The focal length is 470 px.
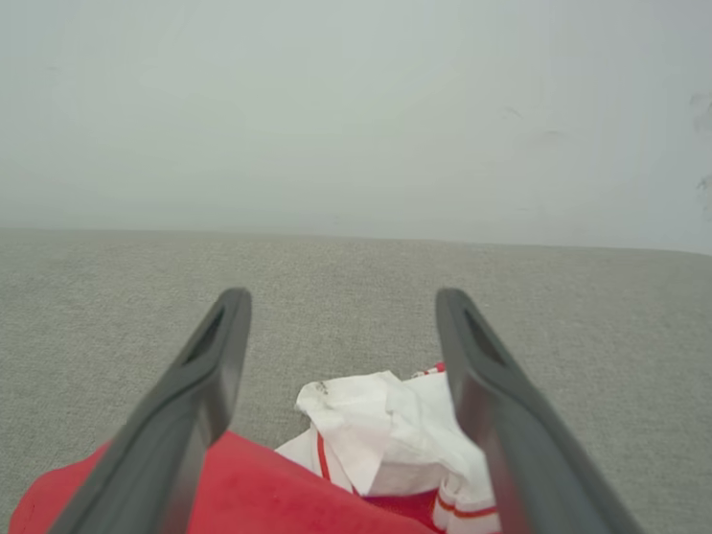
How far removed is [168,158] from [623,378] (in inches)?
23.52

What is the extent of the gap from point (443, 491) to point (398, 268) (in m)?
0.261

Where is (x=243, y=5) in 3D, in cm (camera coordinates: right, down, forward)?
(-13.1, -30.5, 53.9)

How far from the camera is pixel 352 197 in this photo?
645 mm

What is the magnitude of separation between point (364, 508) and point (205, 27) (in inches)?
22.41

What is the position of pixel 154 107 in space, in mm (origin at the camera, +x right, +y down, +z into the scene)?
(-268, -212, 612)

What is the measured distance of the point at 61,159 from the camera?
667 millimetres

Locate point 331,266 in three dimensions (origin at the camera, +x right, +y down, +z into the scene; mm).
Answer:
(-24, -2, 439)

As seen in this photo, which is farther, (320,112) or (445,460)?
(320,112)

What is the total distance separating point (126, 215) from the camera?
2.307 ft

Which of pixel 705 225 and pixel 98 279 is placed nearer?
pixel 98 279

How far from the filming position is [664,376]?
314 millimetres

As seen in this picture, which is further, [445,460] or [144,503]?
[445,460]

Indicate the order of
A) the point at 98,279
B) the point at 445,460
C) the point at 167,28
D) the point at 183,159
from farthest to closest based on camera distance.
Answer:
the point at 183,159 → the point at 167,28 → the point at 98,279 → the point at 445,460

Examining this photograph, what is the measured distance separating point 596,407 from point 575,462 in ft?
0.851

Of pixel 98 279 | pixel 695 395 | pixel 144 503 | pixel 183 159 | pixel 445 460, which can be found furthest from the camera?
pixel 183 159

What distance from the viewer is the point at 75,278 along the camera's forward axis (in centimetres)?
42.8

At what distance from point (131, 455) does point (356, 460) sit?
170mm

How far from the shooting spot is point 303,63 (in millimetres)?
564

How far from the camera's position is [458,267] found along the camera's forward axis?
437 millimetres

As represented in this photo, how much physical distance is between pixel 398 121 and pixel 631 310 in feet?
1.129

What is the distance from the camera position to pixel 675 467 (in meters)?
0.257

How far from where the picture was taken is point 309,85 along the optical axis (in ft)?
1.890
